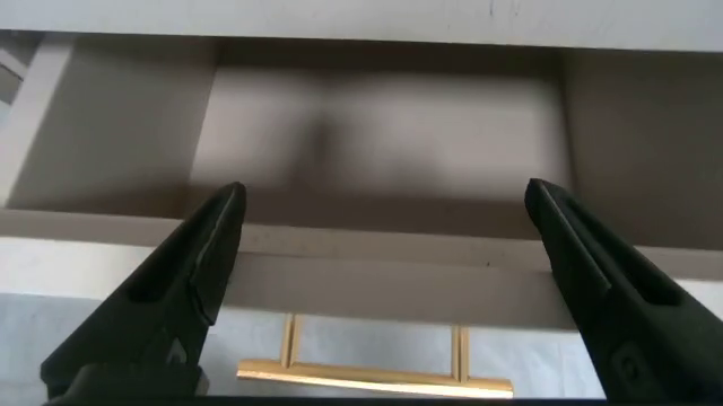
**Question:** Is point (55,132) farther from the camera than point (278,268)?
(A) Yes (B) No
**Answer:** A

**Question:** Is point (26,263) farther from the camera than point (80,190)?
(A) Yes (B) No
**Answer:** B

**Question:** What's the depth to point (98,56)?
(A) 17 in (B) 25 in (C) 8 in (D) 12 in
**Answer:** C

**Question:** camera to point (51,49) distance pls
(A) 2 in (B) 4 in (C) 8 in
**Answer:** C

